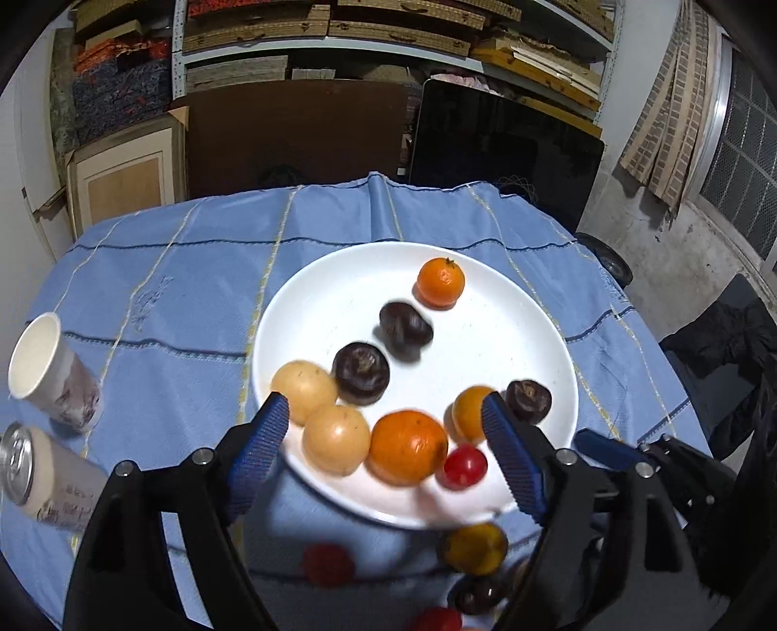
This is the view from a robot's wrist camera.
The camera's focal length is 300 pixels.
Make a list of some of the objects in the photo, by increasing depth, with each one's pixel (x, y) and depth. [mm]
- red cherry tomato: [328, 565]; 117 mm
- beige round fruit: [336, 440]; 148 mm
- orange fruit: [407, 447]; 151 mm
- red cherry tomato: [465, 466]; 156 mm
- beige round fruit: [307, 386]; 168 mm
- orange fruit: [466, 414]; 181 mm
- orange fruit: [440, 281]; 261 mm
- white plate: [495, 335]; 269 mm
- brown wooden board: [334, 131]; 924 mm

